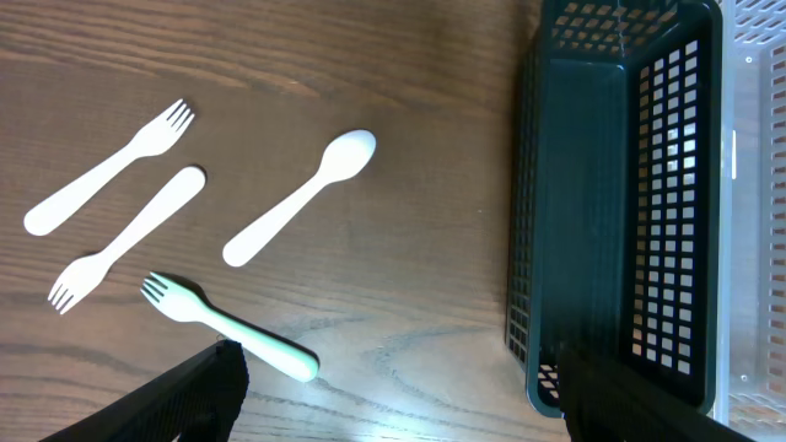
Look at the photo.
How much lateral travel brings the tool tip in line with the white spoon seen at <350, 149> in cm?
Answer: 3.8 centimetres left
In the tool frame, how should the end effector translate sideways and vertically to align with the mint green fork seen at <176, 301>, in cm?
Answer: 17.6 centimetres left, 12.5 centimetres down
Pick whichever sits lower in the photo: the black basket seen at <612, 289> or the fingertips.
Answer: the fingertips
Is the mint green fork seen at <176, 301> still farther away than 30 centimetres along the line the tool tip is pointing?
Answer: nope
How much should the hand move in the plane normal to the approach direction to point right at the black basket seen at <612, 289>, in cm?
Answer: 18.9 centimetres right, 13.4 centimetres down
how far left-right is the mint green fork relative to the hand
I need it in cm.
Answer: 17.6 centimetres left
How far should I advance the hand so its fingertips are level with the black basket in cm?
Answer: ~21.5 centimetres
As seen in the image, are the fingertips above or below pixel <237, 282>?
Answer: below
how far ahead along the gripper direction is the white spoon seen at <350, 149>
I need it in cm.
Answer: ~25.6 centimetres
